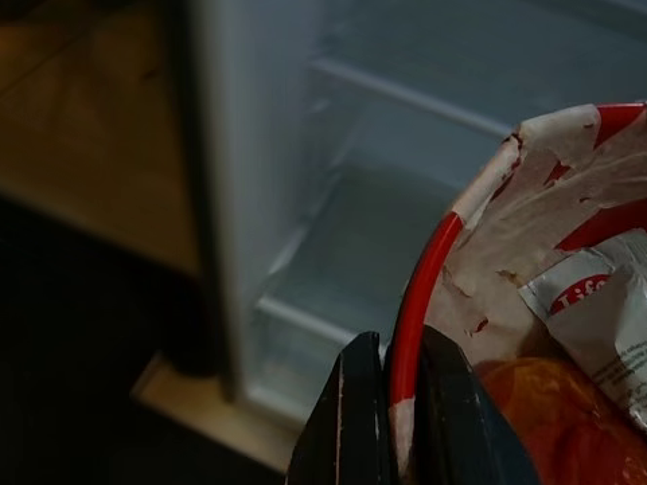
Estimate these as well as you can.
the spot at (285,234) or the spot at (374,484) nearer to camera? the spot at (374,484)
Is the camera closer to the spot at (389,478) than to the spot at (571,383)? yes
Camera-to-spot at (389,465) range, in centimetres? approx. 6.8 cm
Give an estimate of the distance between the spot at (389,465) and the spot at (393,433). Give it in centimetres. approx. 0.5 cm
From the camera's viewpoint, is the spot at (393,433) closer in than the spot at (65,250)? yes
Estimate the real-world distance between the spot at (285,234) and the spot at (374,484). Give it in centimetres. approx. 46.5 cm
